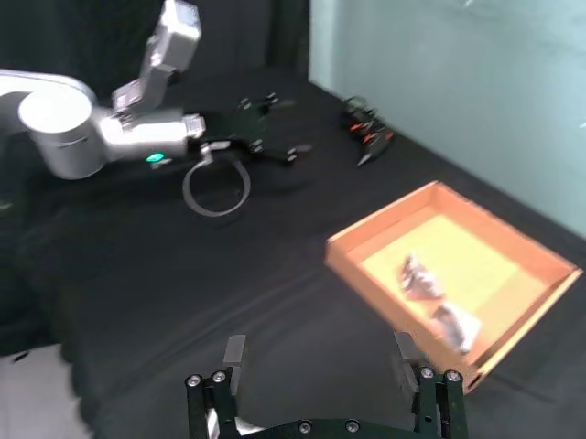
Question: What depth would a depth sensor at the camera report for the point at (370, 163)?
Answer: 0.601 meters.

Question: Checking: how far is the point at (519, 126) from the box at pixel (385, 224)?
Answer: 0.505 meters.

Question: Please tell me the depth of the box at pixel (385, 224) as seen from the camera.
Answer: 0.473 meters.

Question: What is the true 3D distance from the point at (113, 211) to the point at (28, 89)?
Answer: 0.178 meters.

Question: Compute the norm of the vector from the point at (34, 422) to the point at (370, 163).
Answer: 1.043 meters.

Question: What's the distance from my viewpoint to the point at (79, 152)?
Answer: 0.368 meters.

